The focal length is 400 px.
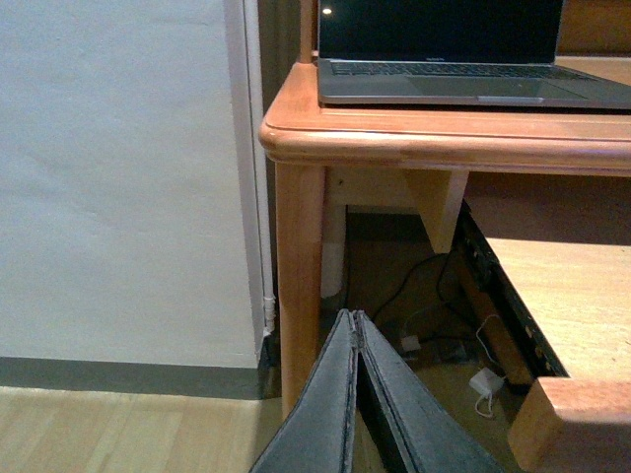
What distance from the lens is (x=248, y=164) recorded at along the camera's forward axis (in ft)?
2.184

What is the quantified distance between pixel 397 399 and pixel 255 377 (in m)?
0.886

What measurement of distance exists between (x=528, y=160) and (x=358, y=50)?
31.5cm

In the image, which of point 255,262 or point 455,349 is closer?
point 255,262

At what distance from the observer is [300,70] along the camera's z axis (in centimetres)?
48.8

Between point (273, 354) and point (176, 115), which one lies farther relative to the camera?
point (273, 354)

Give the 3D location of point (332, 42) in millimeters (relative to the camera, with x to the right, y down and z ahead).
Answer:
(23, -255, 500)

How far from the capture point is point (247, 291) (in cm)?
76.2

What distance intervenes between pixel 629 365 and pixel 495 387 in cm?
85.4

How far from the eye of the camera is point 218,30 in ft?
1.725

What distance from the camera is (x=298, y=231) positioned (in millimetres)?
331

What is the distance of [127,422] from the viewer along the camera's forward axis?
2.889 feet

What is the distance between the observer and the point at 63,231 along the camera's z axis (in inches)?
27.40

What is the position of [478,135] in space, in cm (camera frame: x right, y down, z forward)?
(11.3, -7.4, 27.1)

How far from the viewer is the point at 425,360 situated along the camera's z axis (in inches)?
40.83

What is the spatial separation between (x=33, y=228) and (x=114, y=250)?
0.144 m

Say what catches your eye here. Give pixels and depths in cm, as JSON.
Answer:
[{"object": "white adapter", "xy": [485, 382], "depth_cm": 96.3}]

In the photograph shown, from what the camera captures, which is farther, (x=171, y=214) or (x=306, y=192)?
(x=171, y=214)
